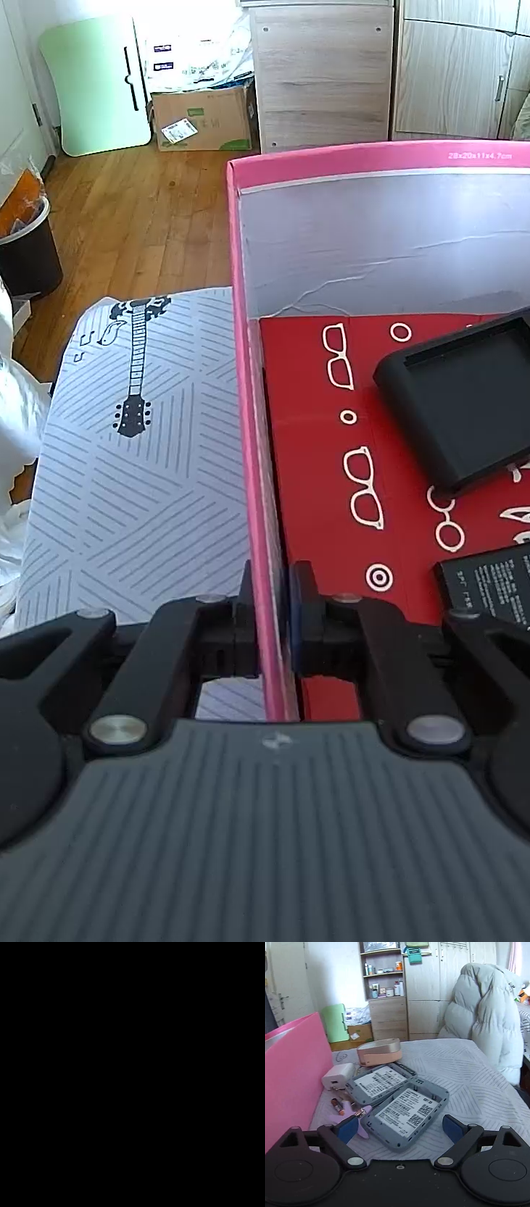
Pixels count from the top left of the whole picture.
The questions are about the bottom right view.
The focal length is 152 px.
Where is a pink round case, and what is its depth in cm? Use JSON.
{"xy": [379, 1052], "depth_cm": 21.8}
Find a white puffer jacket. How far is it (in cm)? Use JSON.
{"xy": [483, 1019], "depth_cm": 51.6}
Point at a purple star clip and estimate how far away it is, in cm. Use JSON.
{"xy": [347, 1108], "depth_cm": 16.8}
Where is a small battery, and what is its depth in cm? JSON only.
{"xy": [337, 1105], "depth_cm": 18.1}
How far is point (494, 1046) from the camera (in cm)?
50.7
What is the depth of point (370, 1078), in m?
0.202
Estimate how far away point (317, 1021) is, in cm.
20.8
